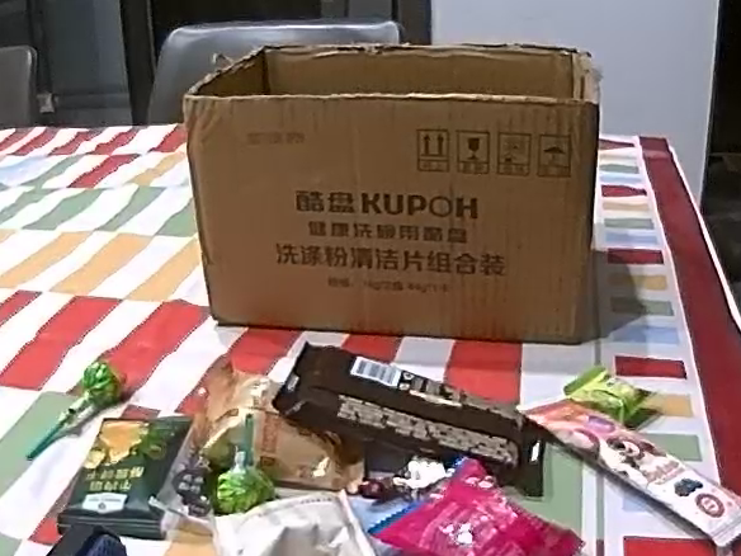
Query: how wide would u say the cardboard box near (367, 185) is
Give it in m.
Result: 0.229 meters
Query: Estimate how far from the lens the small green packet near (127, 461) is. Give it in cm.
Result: 34.7 centimeters
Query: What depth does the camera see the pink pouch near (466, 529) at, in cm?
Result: 29.3 centimeters
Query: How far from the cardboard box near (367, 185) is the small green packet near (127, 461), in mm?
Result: 194 millimeters
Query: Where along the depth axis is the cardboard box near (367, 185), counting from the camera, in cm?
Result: 42.6 centimeters
